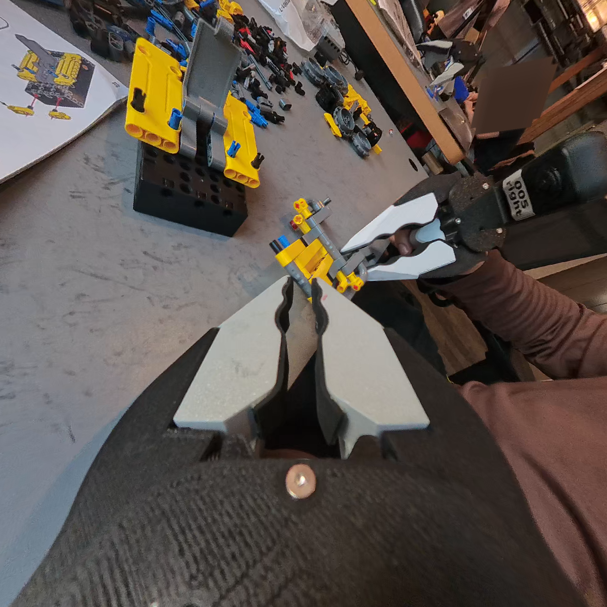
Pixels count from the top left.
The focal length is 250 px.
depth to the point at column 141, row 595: 37 millimetres
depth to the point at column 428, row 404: 68 millimetres
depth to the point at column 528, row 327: 384 millimetres
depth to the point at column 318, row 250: 202 millimetres
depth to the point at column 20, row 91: 123 millimetres
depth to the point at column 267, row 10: 364 millimetres
